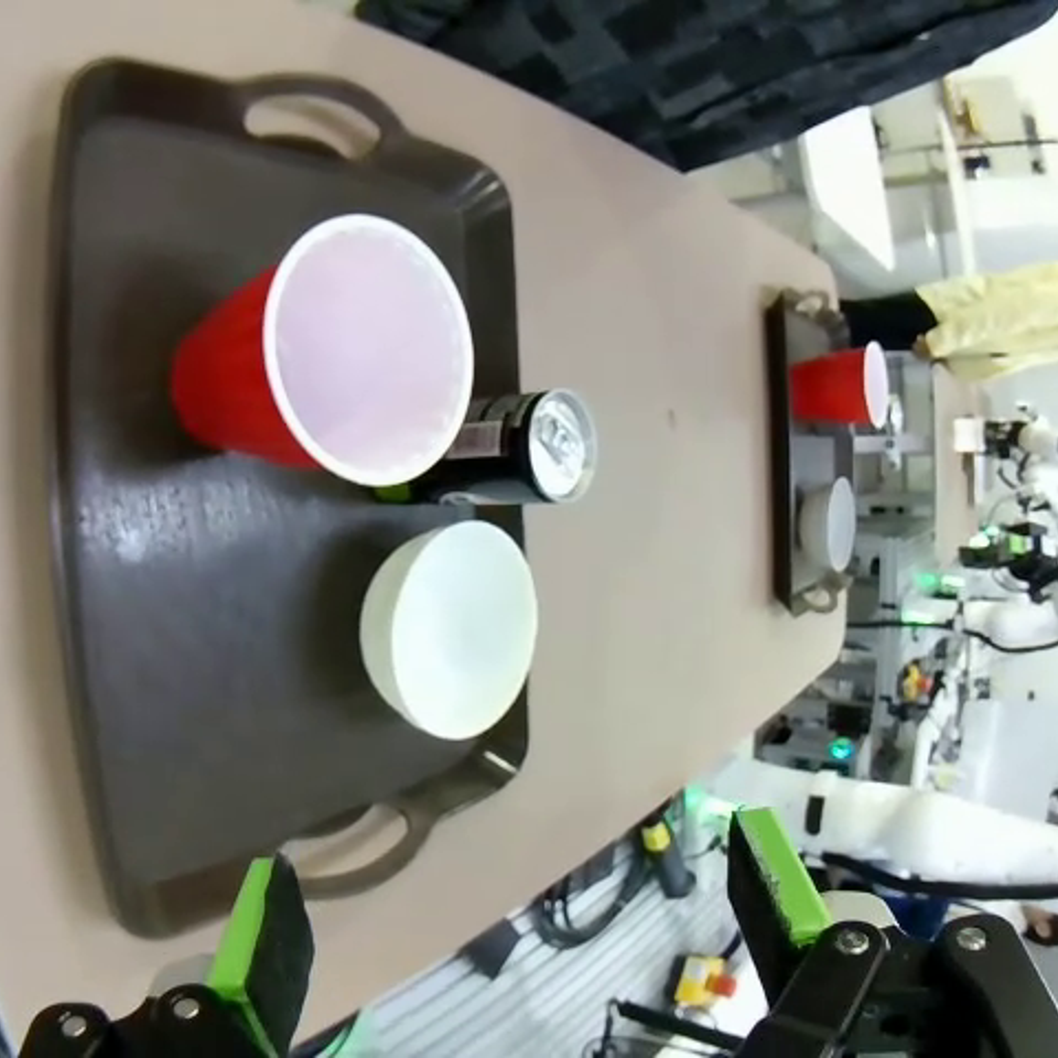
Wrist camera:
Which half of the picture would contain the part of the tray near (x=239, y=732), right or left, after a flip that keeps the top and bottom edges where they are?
right
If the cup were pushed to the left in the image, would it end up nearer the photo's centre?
no
